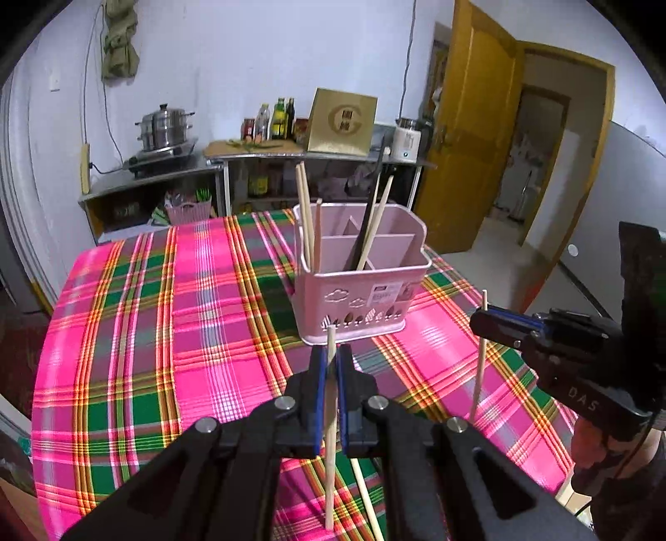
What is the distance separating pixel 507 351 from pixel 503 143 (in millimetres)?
1911

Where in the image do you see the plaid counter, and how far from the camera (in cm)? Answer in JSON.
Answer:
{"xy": [167, 333], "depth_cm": 28.4}

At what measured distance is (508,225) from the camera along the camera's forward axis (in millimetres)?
2918

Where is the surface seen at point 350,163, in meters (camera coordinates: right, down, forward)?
(0.133, -0.772, 1.483)

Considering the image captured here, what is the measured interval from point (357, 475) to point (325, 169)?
5.105 ft

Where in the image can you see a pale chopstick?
(331, 437)

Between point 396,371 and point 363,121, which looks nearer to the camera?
point 396,371

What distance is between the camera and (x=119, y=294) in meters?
0.32

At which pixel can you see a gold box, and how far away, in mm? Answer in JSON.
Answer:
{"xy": [341, 123], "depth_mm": 984}

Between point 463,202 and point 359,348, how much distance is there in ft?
5.83

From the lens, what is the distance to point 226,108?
109.7cm

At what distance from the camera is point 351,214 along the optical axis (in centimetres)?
31.1

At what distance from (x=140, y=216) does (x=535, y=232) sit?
3608mm

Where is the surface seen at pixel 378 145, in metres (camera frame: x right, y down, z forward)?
(0.287, -0.829, 1.334)

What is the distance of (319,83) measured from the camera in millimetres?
1161

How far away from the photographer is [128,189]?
90.1cm

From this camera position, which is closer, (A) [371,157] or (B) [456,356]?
(B) [456,356]

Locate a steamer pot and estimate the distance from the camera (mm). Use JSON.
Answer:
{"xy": [167, 125], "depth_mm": 813}

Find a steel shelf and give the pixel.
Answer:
[167,183]

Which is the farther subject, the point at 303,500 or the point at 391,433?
the point at 303,500

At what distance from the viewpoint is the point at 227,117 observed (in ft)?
3.72

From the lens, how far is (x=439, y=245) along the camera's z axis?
1.83 m

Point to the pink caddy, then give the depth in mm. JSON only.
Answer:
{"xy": [362, 300], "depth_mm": 283}
